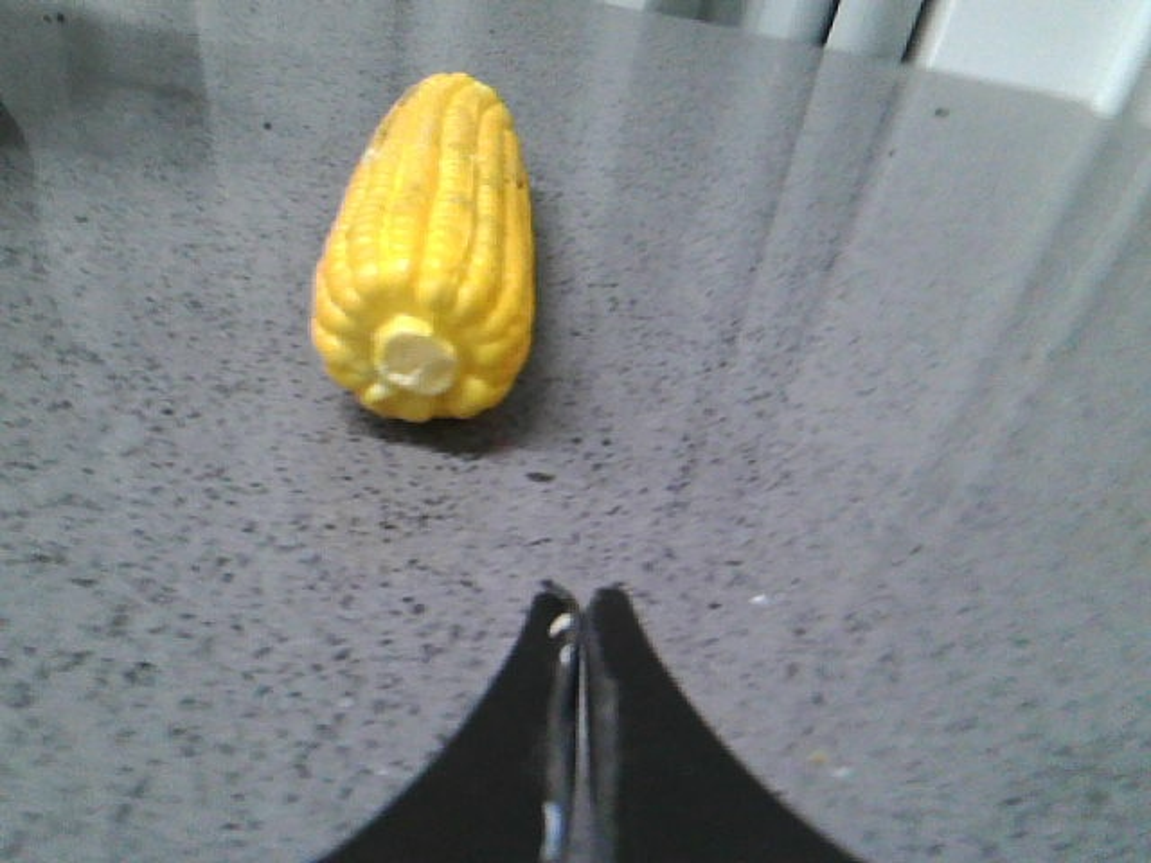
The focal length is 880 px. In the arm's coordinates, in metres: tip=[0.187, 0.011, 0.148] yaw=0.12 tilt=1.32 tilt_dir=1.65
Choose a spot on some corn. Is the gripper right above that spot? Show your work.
Corn: pixel (425, 270)
Spot straight below the gripper: (554, 823)
Offset right in the picture ≈ -0.033 m
Offset up in the picture ≈ 0.090 m
Picture right, in the arm's axes = (cos(yaw), sin(yaw)) = (cos(0.12), sin(0.12)) = (0.993, 0.120)
Picture up, in the arm's axes = (-sin(yaw), cos(yaw)) = (-0.120, 0.993)
Move = offset right × picture right + offset up × picture up = -0.033 × (0.993, 0.120) + 0.090 × (-0.120, 0.993) = (-0.044, 0.085) m
Goal = tip + move = (0.187, 0.011) + (-0.044, 0.085) = (0.143, 0.096) m
Distance to move = √((-0.044)² + 0.085²) = 0.096 m
Lined up (within 0.02 m)? 0.096 ≥ 0.02, so no
